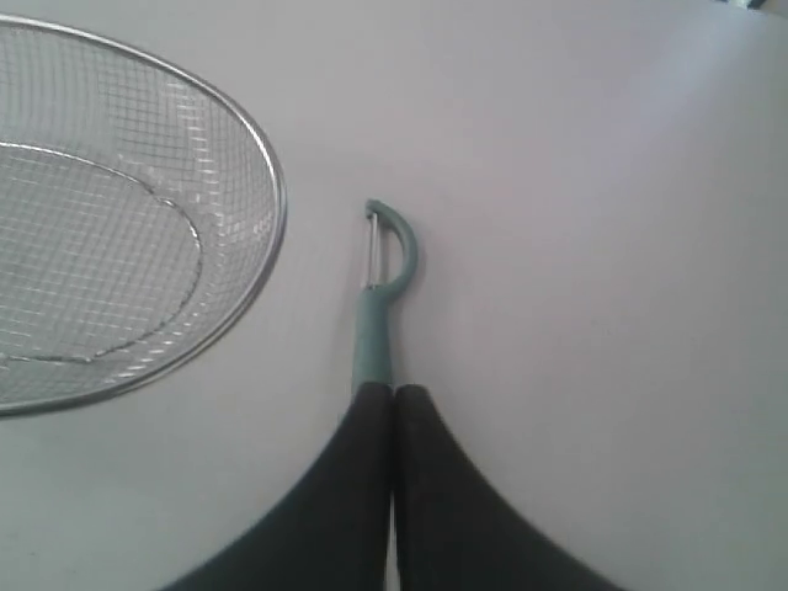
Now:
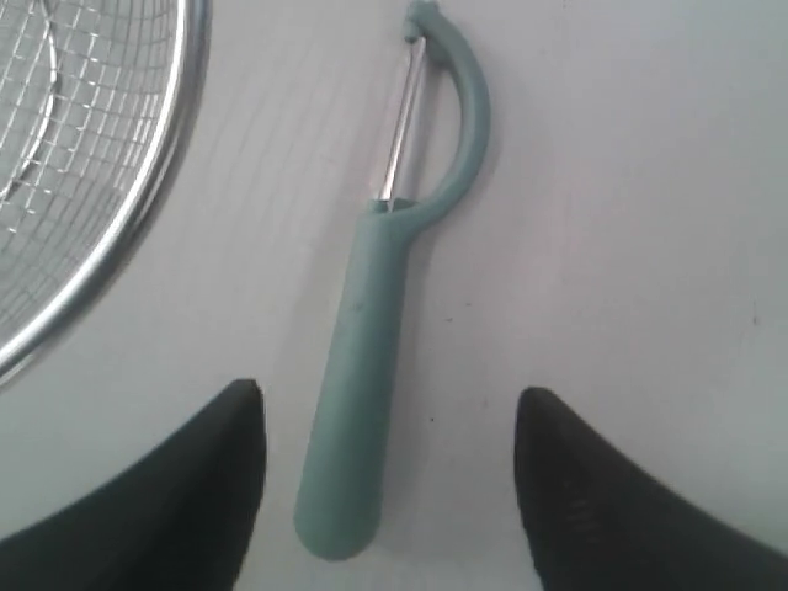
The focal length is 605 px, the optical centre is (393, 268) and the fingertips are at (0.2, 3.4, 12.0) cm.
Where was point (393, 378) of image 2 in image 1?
[392, 369]
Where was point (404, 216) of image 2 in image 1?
[382, 289]
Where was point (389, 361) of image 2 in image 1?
[387, 358]
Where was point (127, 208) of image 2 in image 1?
[263, 265]
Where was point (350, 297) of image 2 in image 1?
[360, 331]
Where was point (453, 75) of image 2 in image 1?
[394, 230]
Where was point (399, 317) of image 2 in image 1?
[388, 337]
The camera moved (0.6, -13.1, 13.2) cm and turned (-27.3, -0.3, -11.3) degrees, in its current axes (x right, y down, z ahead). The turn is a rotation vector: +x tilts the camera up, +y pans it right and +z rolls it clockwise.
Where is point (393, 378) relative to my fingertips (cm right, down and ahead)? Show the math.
In image 1: (392, 369)
Lens distortion: small
Without the rotation = (392, 369) rotated by (27.3, 0.3, 11.3) degrees = (404, 74)
Shift in y = 74 − 378 = -304 px
Pixels from centre = 74 − 268 = -194 px
Depth = (focal length × move down − pixels from centre × move ahead) / shift = (605 × (-13.1) − (-194) × 13.2) / (-304) = (-7925.5 − (-2560.8)) / (-304) = -5364.7 / (-304) = 17.6 cm
Right of the camera = (x − centre x) × depth / focal length = (393 − 393) × 17.6 / 605 = 0.0 cm
Down from the camera = (y − centre y) × depth / focal length = (378 − 268) × 17.6 / 605 = 3.2 cm
From the fingertips = (right, down, depth) − fingertips = (0.0, 3.2, 17.6) − (0.2, 3.4, 12.0) = (-0.2, -0.2, 5.6) cm
Between the fingers? no
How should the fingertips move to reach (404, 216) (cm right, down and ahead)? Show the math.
In image 1: (382, 289)
Lens distortion: small
Without the rotation = (382, 289) rotated by (27.3, 0.3, 11.3) degrees = (411, -19)
Shift in y = -19 − 216 = -235 px
Pixels from centre = -19 − 268 = -287 px
Depth = (focal length × move down − pixels from centre × move ahead) / shift = (605 × (-13.1) − (-287) × 13.2) / (-235) = (-7925.5 − (-3788.4)) / (-235) = -4137.1 / (-235) = 17.6 cm
Right of the camera = (x − centre x) × depth / focal length = (404 − 393) × 17.6 / 605 = 0.3 cm
Down from the camera = (y − centre y) × depth / focal length = (216 − 268) × 17.6 / 605 = -1.5 cm
From the fingertips = (right, down, depth) − fingertips = (0.3, -1.5, 17.6) − (0.2, 3.4, 12.0) = (0.1, -4.9, 5.6) cm
Between the fingers? no
